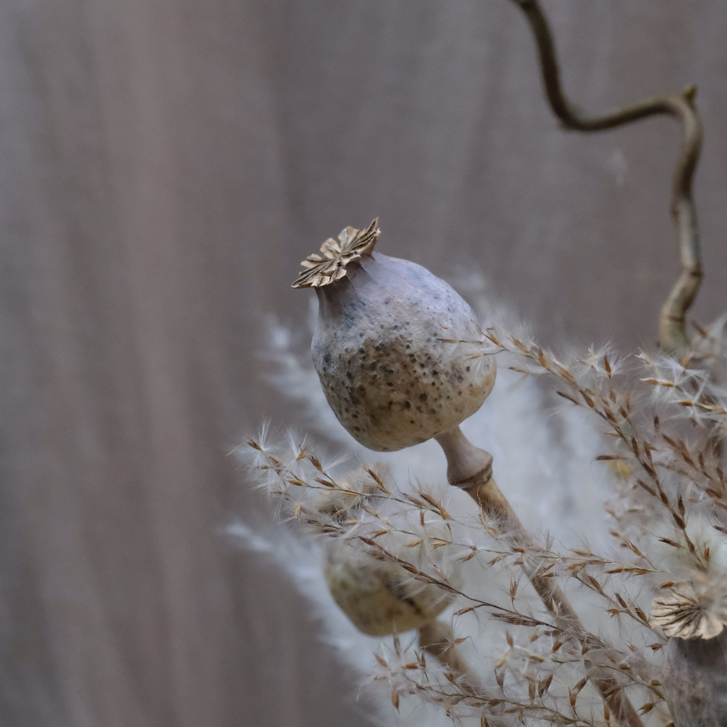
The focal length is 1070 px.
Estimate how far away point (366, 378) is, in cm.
20.7
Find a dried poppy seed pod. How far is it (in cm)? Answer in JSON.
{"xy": [393, 344], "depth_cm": 20.8}
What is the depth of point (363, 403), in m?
0.21
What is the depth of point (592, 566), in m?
0.22
